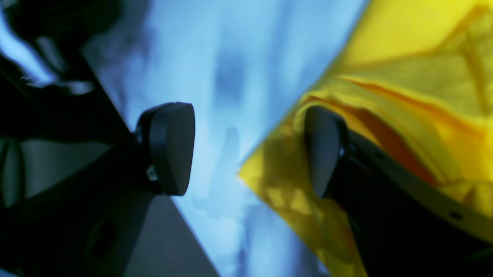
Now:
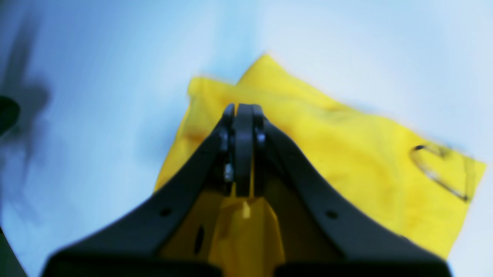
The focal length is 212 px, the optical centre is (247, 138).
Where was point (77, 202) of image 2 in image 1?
[205, 120]
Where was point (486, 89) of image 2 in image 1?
out of view
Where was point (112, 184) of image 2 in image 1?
[234, 105]
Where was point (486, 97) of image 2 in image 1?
out of view
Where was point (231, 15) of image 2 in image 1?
out of view
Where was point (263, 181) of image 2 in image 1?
on the gripper
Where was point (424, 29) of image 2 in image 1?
out of view
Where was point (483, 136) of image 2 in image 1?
out of view
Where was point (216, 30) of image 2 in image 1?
out of view
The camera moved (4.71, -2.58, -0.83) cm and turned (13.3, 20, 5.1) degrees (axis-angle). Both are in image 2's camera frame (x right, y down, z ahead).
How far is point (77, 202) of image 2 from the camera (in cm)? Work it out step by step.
Match in image 1: (205, 120)
Lens distortion: small
With the camera's turn undone = (205, 120) rotated by (-13.3, -20, -5.1) degrees = (118, 179)
Parallax in x = 118 − 77 = 41 px
Pixels from centre = 118 − 247 = -129 px
Depth = (focal length × move right − pixels from centre × move ahead) / parallax = (212 × 4.71 − (-129) × (-0.83)) / 41 = (998.52 − 107.07) / 41 = 891.45 / 41 = 21.7 cm
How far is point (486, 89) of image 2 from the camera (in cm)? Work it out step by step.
Match in image 1: out of view, so can't triangulate
Depth ≈ 17.6 cm
